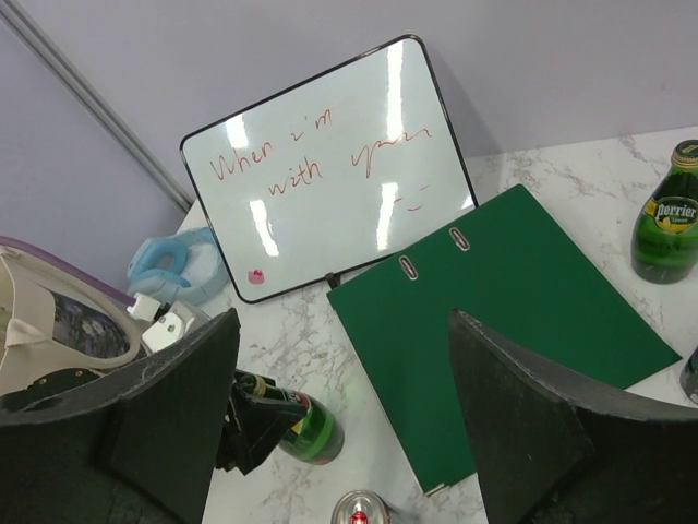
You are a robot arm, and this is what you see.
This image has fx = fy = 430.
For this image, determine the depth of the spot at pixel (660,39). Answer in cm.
55.3
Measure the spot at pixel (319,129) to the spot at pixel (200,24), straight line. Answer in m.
0.267
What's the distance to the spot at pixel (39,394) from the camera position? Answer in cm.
27.9
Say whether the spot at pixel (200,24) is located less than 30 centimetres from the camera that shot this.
no
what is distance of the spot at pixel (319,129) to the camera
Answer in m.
0.653
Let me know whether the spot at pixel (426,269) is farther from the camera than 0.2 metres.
yes
